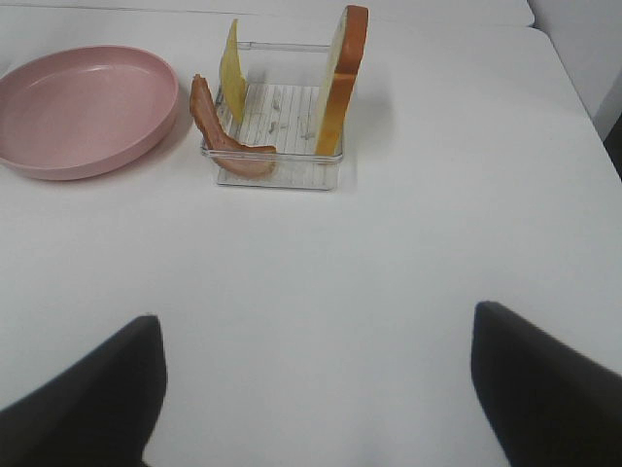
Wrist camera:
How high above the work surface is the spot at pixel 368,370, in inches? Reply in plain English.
Its height is 0.0 in.

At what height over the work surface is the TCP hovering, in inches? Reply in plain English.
The drop is 9.5 in.

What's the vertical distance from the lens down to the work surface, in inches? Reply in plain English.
It's 13.9 in up.

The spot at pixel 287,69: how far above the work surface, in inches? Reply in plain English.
It's 0.7 in up.

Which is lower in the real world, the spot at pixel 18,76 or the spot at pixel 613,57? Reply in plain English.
It's the spot at pixel 18,76.

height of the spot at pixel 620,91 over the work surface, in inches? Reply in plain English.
Its height is 1.6 in.

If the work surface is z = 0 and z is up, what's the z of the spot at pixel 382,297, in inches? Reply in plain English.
It's 0.0 in up.

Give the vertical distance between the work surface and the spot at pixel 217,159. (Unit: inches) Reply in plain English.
It's 1.4 in up.

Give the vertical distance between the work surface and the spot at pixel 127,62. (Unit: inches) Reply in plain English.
It's 0.7 in up.

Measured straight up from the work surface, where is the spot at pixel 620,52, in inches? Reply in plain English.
It's 3.0 in up.

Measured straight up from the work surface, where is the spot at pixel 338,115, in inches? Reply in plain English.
Its height is 2.6 in.

